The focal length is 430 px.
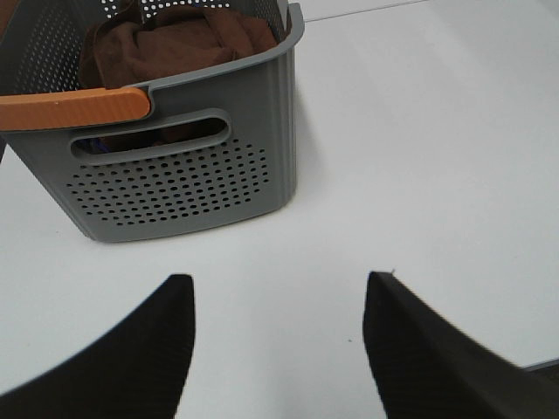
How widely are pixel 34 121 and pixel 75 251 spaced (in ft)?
0.609

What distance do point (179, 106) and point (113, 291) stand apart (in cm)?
20.3

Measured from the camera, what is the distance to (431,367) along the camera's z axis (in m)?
0.077

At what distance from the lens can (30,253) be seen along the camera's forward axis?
1.467 feet

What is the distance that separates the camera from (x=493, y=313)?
366mm

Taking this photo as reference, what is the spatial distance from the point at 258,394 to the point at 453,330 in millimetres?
290

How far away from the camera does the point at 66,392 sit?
6.5cm

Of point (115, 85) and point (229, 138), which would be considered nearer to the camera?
point (229, 138)

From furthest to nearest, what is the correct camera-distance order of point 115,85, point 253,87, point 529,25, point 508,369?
point 529,25 → point 115,85 → point 253,87 → point 508,369

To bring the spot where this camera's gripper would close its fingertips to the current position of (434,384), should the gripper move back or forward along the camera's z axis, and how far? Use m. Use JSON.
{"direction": "back", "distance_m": 0.045}

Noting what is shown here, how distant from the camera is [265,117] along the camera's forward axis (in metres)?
0.347

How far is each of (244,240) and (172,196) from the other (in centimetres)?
8.8

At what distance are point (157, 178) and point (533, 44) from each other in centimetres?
55.9

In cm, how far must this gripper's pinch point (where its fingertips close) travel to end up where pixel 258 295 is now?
28.2

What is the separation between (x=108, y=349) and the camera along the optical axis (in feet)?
0.260

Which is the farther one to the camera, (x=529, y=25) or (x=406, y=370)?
(x=529, y=25)

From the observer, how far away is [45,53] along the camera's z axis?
0.476m

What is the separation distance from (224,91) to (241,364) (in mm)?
220

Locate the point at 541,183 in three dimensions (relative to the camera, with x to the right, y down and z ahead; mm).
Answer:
(272, -7, 451)

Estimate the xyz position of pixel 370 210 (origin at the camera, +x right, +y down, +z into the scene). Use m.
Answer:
(0.096, 0.021, 0.446)

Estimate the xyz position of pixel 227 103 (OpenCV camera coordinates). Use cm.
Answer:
(-3.8, -6.5, 32.3)

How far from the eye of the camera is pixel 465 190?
1.485 feet

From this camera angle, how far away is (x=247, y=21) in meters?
0.535

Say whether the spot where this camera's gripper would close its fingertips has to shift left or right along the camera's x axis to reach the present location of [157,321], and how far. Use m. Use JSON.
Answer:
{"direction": "left", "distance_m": 0.025}

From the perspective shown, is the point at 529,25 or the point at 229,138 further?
the point at 529,25

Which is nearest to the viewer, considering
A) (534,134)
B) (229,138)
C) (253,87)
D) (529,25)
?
(253,87)

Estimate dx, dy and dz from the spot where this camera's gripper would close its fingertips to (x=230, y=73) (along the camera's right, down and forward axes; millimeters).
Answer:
(-33, -113, 181)
